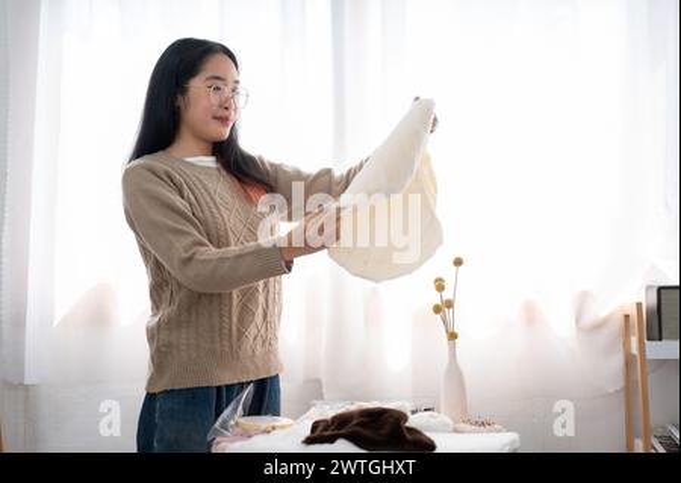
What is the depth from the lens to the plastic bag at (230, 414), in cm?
128.3
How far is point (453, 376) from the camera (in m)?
1.78
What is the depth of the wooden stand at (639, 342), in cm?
195.4
